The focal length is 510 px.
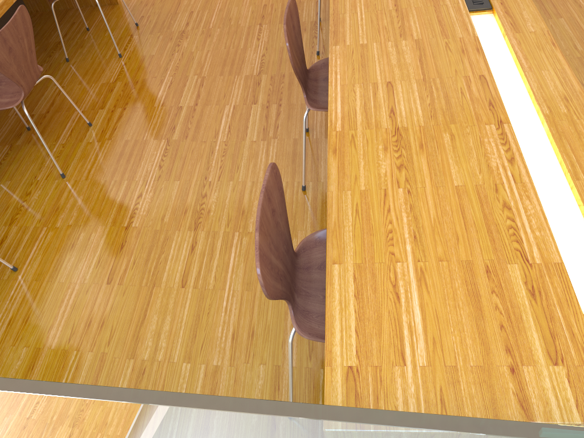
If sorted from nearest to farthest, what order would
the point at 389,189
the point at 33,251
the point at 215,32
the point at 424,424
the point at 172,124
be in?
the point at 424,424 < the point at 389,189 < the point at 33,251 < the point at 172,124 < the point at 215,32

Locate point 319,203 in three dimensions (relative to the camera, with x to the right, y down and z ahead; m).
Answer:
(0.12, -0.06, 2.15)

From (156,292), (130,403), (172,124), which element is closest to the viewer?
(130,403)

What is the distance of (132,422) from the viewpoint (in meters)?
0.91

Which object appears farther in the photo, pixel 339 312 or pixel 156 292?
pixel 156 292

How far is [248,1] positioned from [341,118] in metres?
2.40

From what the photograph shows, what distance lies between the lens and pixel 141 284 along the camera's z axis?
77.8 inches

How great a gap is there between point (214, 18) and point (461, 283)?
2.92 meters

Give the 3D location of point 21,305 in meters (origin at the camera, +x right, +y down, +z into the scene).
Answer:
(-1.06, 0.34, 1.98)

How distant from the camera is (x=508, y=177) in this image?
51.1 inches

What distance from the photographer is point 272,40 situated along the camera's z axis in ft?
10.3

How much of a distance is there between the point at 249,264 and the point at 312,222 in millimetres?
321

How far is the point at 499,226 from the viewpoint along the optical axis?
1.20 meters

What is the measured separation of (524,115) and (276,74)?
1.67m

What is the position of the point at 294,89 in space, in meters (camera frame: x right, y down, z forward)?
(0.01, -0.70, 2.75)

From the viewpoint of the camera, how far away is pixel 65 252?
2.14 metres

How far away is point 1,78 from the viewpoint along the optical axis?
2445mm

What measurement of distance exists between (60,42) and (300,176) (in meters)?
2.27

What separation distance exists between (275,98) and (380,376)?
6.54 feet

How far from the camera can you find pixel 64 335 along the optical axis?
186 centimetres

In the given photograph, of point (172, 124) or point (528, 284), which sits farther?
point (172, 124)

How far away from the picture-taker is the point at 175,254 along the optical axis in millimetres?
2060

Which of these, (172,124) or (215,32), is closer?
(172,124)
